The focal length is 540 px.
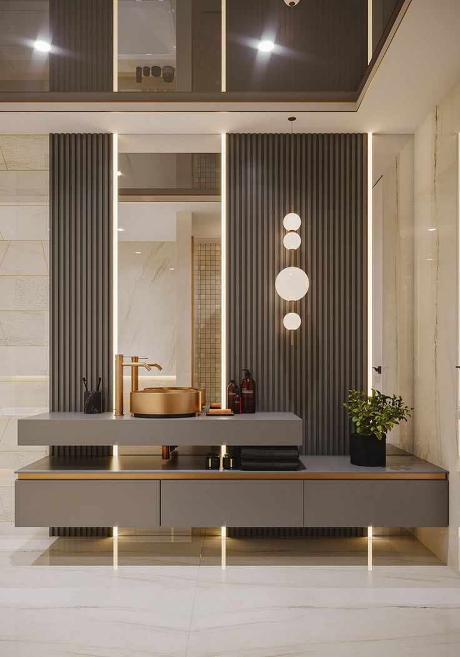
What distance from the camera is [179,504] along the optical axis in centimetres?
288

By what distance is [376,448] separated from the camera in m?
3.01

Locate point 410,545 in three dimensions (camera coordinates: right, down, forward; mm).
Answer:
(1068, 1280, 3184)

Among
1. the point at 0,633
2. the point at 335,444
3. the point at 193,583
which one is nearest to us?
the point at 0,633

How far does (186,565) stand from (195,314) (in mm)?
1427

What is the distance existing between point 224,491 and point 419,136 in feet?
7.80

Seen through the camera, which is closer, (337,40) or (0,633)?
(0,633)

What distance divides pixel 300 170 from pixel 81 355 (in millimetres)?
1789

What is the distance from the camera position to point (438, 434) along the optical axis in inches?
117

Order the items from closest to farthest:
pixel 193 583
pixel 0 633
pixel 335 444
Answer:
pixel 0 633, pixel 193 583, pixel 335 444

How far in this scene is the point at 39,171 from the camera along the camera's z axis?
3414 mm

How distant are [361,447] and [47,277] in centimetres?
216

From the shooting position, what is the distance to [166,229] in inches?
132

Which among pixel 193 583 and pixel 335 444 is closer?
pixel 193 583

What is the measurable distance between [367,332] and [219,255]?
1043 millimetres

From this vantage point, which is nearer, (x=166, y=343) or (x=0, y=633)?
(x=0, y=633)

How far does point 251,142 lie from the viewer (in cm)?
339

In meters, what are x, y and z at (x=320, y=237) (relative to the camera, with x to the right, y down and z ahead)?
(0.57, -0.57, 3.38)

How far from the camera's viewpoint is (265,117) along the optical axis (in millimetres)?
3143

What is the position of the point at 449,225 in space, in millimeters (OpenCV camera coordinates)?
(1156, -539, 2838)

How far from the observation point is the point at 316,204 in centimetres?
338

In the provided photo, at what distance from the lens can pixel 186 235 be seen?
3350mm

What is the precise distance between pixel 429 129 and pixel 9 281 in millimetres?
2699
